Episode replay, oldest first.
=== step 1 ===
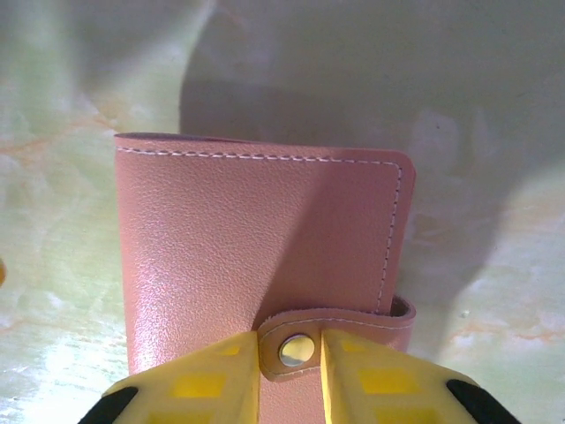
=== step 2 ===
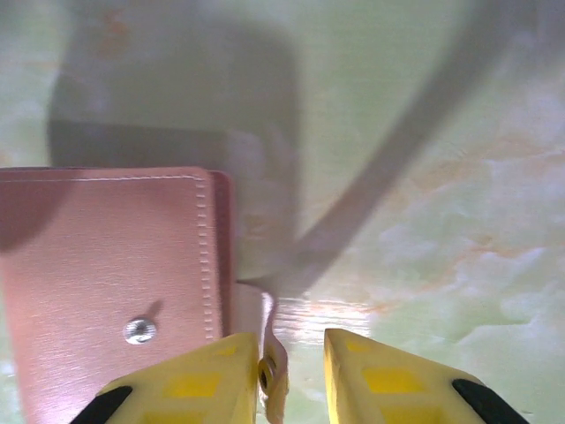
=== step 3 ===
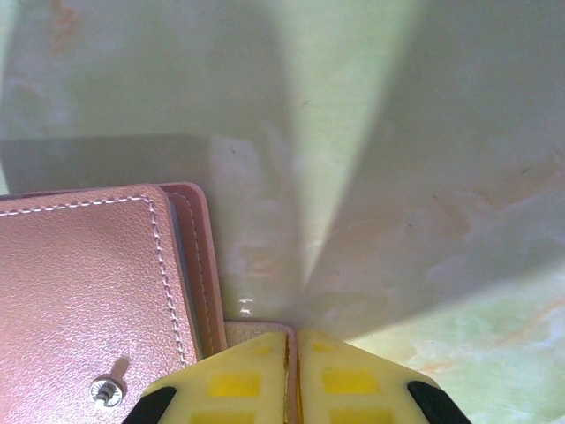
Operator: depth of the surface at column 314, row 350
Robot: about 0.077m
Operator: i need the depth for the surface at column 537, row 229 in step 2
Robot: about 0.117m
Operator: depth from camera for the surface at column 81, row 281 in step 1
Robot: about 0.113m
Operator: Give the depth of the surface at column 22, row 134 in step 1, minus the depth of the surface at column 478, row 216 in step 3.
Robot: 0.021m
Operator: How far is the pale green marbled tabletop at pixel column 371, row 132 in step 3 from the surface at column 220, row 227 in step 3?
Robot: about 0.045m
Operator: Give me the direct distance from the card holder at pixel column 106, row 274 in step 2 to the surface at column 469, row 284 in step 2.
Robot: about 0.124m
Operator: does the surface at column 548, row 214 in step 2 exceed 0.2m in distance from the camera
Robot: no
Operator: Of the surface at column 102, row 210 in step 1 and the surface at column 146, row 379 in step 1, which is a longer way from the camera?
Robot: the surface at column 102, row 210 in step 1
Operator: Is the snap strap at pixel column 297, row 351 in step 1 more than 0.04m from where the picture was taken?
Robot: yes
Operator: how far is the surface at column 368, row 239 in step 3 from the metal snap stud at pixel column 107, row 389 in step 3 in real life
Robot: about 0.079m
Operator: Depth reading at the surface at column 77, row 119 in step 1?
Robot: about 0.098m
